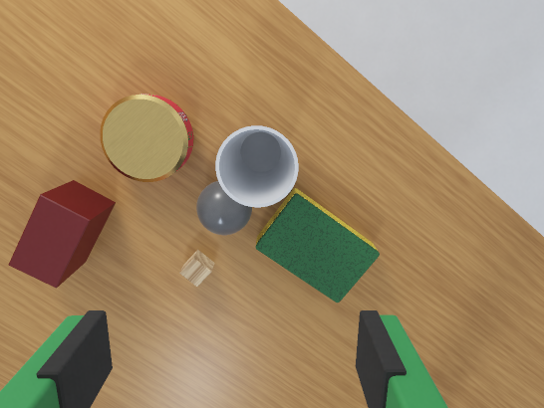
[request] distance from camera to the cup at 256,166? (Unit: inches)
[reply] 16.6 in
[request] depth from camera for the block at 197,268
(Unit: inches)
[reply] 17.0 in
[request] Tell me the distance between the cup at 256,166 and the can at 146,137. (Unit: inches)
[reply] 4.4 in
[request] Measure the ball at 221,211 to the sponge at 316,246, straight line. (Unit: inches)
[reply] 4.3 in
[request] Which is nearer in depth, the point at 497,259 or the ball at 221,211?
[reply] The ball at 221,211
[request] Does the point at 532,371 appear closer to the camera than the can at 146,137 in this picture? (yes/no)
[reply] No
